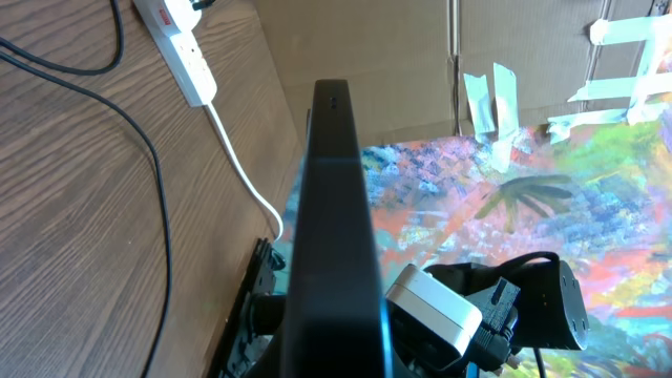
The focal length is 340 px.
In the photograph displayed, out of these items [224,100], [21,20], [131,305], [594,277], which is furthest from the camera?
[594,277]

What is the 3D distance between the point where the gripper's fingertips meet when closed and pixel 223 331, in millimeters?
506

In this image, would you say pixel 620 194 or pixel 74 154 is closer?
pixel 74 154

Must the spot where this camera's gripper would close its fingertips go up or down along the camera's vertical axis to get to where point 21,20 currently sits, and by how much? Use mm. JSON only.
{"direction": "up", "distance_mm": 180}

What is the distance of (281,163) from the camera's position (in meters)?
0.855

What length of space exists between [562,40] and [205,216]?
33.88 inches

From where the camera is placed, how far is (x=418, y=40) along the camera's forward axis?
809mm

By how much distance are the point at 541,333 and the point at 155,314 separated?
15.60 inches

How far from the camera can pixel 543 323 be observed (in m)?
0.217

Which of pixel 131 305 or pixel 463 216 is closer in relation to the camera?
pixel 131 305

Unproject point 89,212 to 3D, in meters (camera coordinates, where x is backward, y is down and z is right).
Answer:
(-0.334, 0.023, -0.245)

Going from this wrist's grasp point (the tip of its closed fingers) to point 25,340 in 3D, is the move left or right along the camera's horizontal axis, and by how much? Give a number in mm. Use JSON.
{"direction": "left", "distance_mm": 247}

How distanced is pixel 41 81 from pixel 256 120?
44.6 centimetres

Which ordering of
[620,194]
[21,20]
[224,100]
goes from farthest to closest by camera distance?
[620,194], [224,100], [21,20]

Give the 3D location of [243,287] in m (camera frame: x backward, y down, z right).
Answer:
(-0.600, 0.172, -0.166)

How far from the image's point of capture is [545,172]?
1008 mm

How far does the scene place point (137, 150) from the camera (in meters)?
0.402

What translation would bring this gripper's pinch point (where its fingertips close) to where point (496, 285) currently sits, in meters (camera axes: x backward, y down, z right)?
(-0.139, 0.032, 0.111)

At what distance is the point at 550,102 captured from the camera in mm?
875

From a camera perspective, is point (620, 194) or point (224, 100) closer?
point (224, 100)

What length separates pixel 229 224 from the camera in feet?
1.919

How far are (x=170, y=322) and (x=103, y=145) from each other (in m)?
0.227

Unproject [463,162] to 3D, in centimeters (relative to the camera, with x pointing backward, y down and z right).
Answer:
(-101.3, -8.2, 37.6)

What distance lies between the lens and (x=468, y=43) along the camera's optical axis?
80.4 centimetres

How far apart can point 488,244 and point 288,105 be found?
838 mm

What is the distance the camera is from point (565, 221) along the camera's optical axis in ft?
3.661

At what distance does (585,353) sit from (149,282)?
1.963 m
